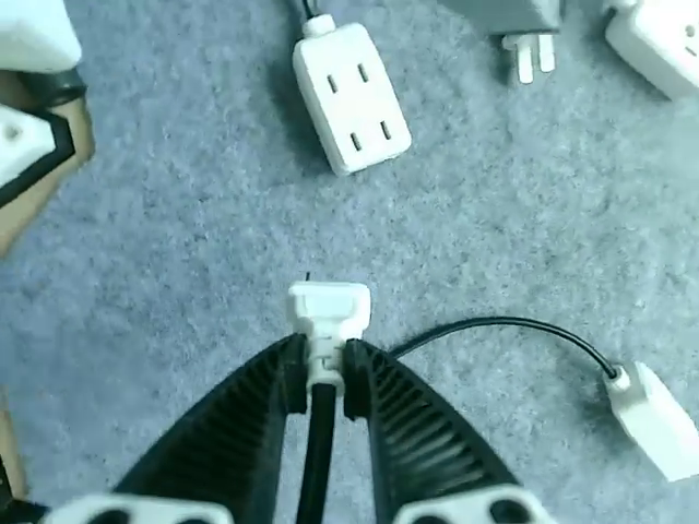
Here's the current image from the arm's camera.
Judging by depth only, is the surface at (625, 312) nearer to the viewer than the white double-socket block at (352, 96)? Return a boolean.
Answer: false
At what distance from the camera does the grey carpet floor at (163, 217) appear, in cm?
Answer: 18.4 centimeters
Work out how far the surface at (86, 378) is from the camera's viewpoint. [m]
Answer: 0.185 meters
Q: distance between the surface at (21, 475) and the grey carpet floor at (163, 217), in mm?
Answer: 111 millimeters
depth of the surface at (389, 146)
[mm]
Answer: 181 millimeters
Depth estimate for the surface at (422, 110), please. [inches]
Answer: 7.9 inches
